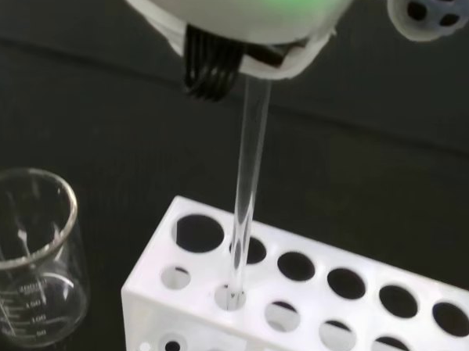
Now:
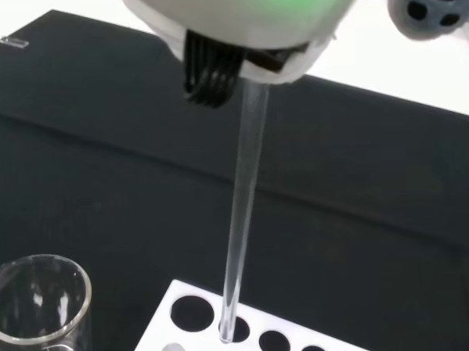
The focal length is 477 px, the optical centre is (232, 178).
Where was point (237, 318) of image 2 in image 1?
[251, 238]
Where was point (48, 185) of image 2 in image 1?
[37, 105]
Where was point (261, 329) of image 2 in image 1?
[280, 250]
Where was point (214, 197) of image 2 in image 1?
[224, 117]
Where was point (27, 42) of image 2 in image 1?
out of view
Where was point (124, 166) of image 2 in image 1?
[121, 84]
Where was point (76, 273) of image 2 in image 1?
[59, 188]
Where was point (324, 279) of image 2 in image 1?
[350, 202]
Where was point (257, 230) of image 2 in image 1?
[272, 151]
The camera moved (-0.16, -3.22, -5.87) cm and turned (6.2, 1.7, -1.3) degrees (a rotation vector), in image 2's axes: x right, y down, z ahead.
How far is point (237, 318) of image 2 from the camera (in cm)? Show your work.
In image 1: (251, 238)
Lens distortion: small
Corrected for the turn = (251, 238) rotated by (-6.2, -1.7, 1.3) degrees = (235, 292)
Disparity in y = 292 - 318 = -26 px
Pixels from centre = 292 - 178 = 114 px
Depth = (focal length * move down - pixels from centre * move ahead) / disparity = (477 * (-3.22) - 114 * (-5.87)) / (-26) = (-1535.94 - (-669.18)) / (-26) = -866.76 / (-26) = 33.3 cm
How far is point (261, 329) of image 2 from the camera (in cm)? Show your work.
In image 1: (280, 250)
Lens distortion: small
Corrected for the turn = (280, 250) rotated by (-6.2, -1.7, 1.3) degrees = (264, 305)
Disparity in y = 305 - 329 = -24 px
Pixels from centre = 305 - 178 = 127 px
Depth = (focal length * move down - pixels from centre * move ahead) / disparity = (477 * (-3.22) - 127 * (-5.87)) / (-24) = (-1535.94 - (-745.49)) / (-24) = -790.45 / (-24) = 32.9 cm
